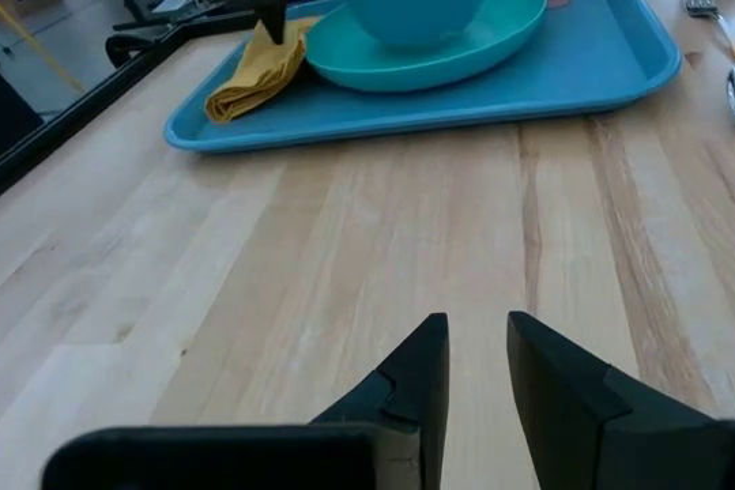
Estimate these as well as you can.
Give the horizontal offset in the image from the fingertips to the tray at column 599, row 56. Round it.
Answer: 14 cm right
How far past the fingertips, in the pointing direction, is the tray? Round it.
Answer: 33 cm
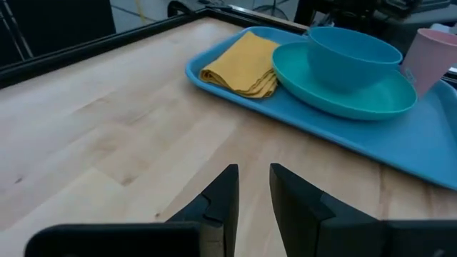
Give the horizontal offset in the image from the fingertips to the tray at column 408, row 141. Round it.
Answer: 25 cm right
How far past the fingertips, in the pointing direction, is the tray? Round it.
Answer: 22 cm
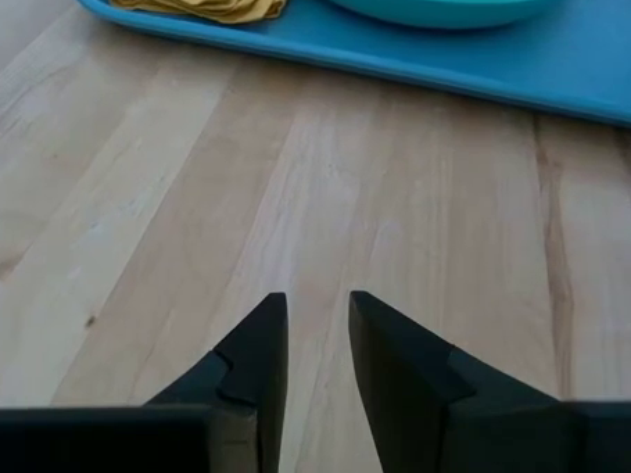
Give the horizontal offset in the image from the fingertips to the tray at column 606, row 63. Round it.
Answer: 22 cm right
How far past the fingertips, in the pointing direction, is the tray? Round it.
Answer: 23 cm
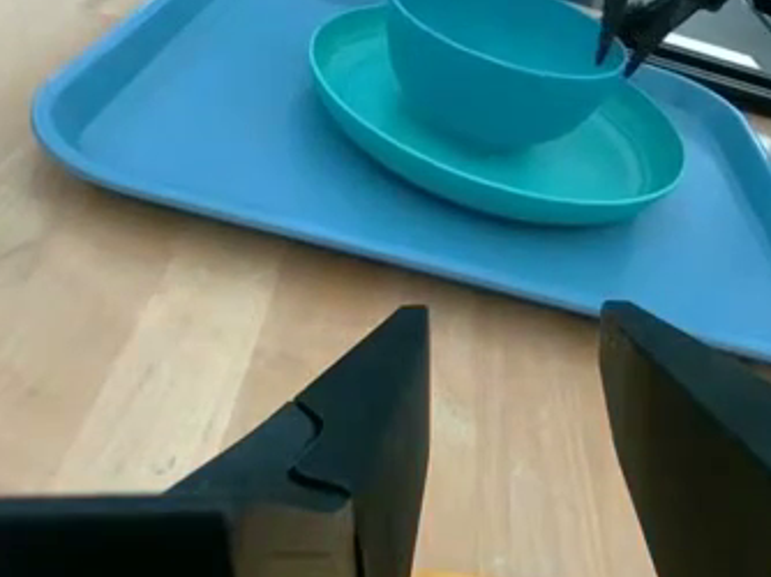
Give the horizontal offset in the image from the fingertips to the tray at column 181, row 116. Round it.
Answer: 16 cm left
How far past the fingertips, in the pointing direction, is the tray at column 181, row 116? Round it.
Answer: 32 cm
